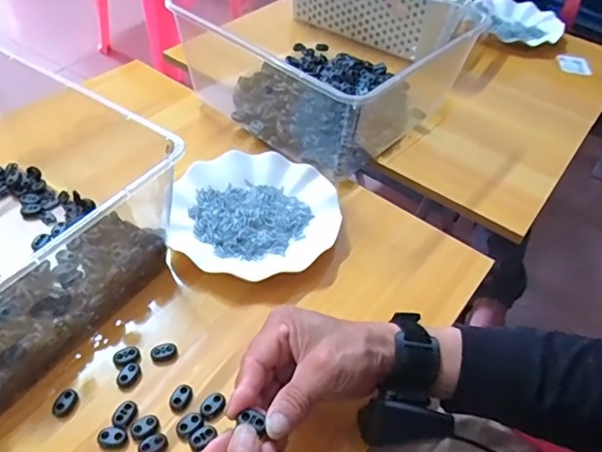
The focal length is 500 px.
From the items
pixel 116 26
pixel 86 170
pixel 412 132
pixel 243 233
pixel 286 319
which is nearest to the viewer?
pixel 286 319

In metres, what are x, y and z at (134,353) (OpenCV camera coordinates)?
(-0.143, 0.110, 0.432)

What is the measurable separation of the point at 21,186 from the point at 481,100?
0.647 m

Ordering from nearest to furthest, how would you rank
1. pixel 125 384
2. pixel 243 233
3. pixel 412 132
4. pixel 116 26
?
pixel 125 384 < pixel 243 233 < pixel 412 132 < pixel 116 26

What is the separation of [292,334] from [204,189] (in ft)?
0.831

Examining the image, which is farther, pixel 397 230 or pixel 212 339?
pixel 397 230

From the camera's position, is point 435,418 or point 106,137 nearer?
point 435,418

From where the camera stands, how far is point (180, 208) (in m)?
0.532

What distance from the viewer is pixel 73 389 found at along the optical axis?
40.9 cm

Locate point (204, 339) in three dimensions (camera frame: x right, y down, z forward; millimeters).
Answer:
(-86, 102, 450)

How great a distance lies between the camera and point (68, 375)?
0.418m

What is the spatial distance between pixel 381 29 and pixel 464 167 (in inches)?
11.89

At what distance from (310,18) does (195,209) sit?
50.8cm

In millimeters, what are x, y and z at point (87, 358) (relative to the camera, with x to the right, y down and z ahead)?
(-183, 113, 429)

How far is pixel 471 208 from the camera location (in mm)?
606

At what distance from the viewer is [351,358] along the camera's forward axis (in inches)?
13.71

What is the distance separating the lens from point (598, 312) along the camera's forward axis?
118.2 centimetres

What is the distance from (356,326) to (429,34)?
22.98 inches

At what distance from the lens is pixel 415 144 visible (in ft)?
2.268

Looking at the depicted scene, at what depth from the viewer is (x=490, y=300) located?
3.174ft

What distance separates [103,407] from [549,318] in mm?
1044

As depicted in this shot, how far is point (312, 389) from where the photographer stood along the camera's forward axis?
34.1cm

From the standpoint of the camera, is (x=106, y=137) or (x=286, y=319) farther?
(x=106, y=137)
